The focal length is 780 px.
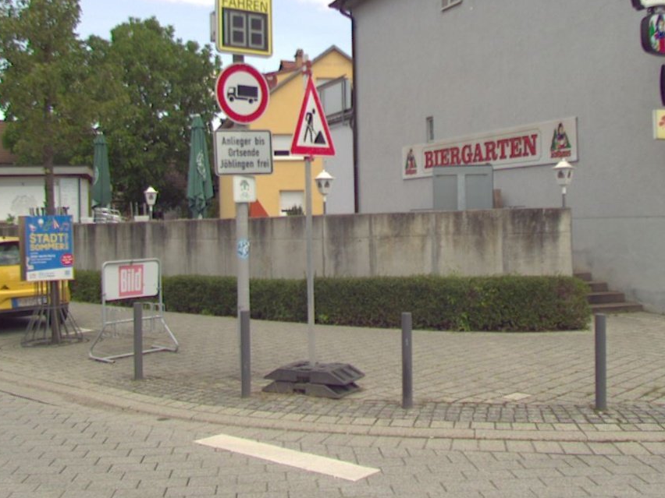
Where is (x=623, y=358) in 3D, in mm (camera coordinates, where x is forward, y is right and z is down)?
(8555, 3167, 1152)

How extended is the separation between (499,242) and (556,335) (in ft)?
5.50

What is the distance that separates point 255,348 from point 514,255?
4.15 m

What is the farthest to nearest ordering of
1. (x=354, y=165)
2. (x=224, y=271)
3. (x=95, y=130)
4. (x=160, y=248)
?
1. (x=354, y=165)
2. (x=160, y=248)
3. (x=224, y=271)
4. (x=95, y=130)

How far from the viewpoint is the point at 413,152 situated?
18208 millimetres

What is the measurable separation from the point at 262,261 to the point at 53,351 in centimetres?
436

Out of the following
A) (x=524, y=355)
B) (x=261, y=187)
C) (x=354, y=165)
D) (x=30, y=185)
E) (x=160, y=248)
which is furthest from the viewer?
(x=261, y=187)

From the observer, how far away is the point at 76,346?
10.5m

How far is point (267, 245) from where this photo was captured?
44.3 feet

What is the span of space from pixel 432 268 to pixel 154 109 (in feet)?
133

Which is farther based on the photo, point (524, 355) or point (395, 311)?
point (395, 311)

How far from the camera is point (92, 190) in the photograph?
22437mm

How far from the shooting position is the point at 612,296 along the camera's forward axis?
40.6 feet

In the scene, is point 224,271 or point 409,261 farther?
point 224,271

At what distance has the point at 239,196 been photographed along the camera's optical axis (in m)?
41.8

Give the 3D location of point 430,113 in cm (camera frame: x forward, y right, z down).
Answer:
(1759, 222, -300)

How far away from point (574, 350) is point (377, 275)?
3.79 meters

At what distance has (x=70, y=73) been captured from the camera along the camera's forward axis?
9848mm

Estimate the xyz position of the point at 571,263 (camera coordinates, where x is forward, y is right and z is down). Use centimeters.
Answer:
(1142, 349, 20)

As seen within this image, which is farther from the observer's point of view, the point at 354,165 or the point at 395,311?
the point at 354,165

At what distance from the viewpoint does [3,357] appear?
32.2ft

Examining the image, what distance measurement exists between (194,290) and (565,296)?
642cm

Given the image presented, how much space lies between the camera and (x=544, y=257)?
11425 millimetres
